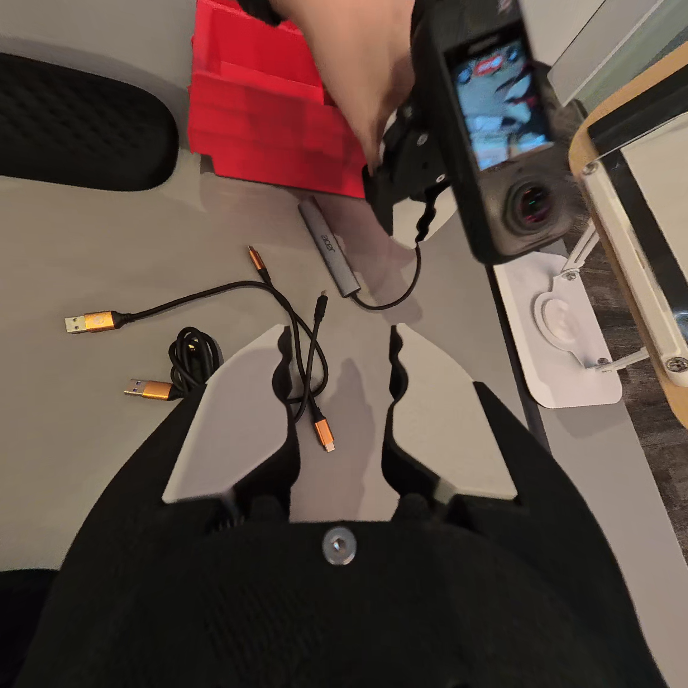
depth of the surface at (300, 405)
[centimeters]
26.1 centimeters
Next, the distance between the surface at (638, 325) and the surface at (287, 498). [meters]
0.323 meters
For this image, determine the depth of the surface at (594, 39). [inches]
86.5 inches
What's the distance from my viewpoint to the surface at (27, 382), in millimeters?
208 millimeters
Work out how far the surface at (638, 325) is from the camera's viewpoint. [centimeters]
24.2 centimeters
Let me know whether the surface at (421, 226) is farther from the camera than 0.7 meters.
No
